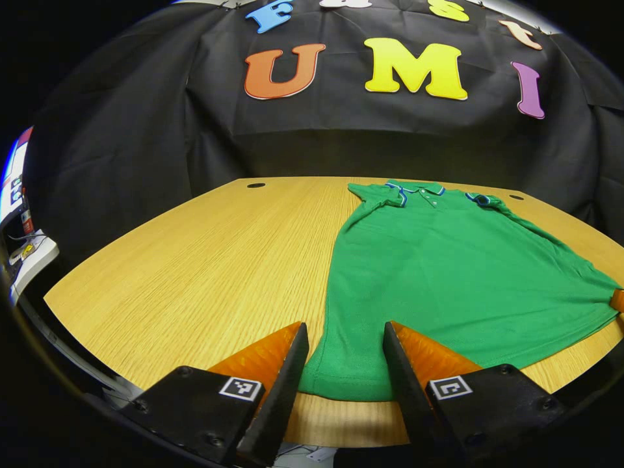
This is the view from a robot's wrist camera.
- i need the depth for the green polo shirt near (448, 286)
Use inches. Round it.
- 7 in
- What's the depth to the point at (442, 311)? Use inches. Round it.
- 6 in
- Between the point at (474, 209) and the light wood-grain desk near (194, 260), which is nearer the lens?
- the light wood-grain desk near (194, 260)
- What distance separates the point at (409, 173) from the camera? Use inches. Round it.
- 22 in
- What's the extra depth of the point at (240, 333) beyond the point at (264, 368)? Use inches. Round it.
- 3 in
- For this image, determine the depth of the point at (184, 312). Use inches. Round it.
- 7 in
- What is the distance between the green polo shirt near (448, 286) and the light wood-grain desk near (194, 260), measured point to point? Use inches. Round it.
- 12 in
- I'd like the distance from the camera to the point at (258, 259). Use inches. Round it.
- 10 in
